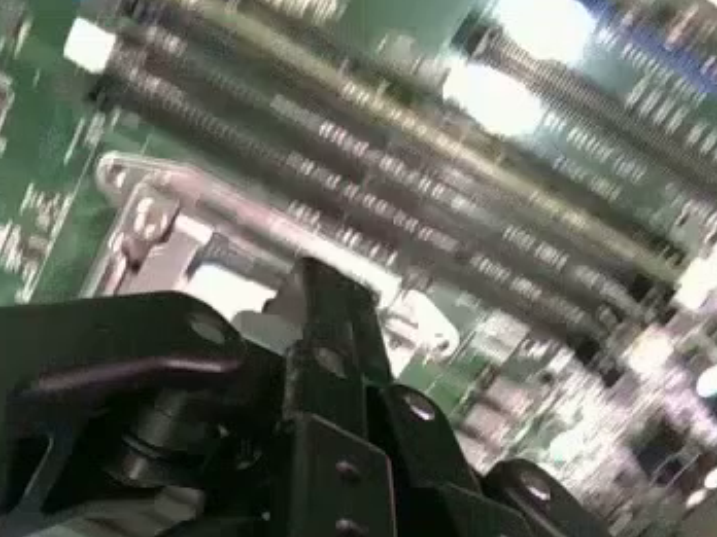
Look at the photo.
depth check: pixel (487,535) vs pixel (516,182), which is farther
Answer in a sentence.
The farther one is pixel (516,182).
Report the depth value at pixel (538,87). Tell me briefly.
About 19.7 cm.
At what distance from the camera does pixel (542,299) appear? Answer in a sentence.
Pixel (542,299) sits about 21.9 cm away.
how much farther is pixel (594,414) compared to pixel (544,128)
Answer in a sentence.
I'd say 3.4 cm.
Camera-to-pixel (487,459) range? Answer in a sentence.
It's about 23.6 cm away.
